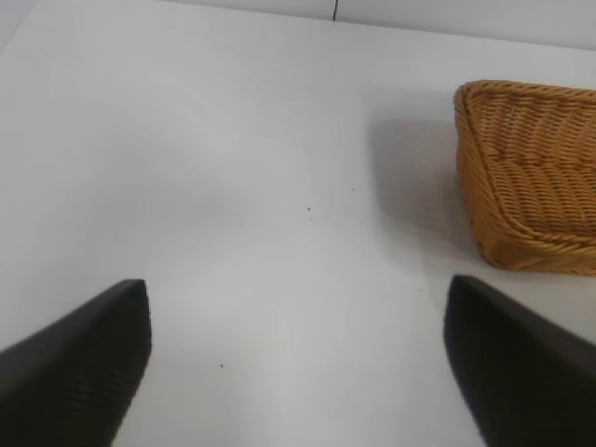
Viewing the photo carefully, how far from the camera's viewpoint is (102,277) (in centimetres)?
40.8

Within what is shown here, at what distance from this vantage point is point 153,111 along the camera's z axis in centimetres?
53.3

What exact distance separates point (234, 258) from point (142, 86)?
10.08 inches

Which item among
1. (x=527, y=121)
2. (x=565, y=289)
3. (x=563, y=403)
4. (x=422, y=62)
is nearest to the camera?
(x=563, y=403)

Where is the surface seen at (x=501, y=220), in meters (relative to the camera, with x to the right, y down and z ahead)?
(0.156, 0.006, 0.380)

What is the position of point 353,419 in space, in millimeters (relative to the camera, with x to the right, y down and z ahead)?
(39, 154, 360)

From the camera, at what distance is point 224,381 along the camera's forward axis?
1.206ft

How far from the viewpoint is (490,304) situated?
0.335 feet

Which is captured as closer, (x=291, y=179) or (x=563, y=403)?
(x=563, y=403)

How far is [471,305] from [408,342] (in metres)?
0.304

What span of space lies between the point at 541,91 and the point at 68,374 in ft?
1.641

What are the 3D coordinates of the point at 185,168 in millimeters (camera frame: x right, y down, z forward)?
(-116, -44, 487)

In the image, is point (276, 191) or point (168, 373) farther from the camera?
point (276, 191)

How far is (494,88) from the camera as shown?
47.0cm

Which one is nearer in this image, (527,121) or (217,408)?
(217,408)

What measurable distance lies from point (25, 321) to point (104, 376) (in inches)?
13.23

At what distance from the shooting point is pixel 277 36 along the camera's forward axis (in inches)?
25.31

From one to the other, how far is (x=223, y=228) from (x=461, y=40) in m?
0.454

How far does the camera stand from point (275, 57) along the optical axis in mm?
615

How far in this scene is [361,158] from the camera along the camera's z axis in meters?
0.518

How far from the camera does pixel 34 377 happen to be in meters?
0.075

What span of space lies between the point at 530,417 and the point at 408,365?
12.42 inches

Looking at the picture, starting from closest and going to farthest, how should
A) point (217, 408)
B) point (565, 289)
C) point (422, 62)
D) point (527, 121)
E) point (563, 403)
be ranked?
point (563, 403), point (217, 408), point (565, 289), point (527, 121), point (422, 62)
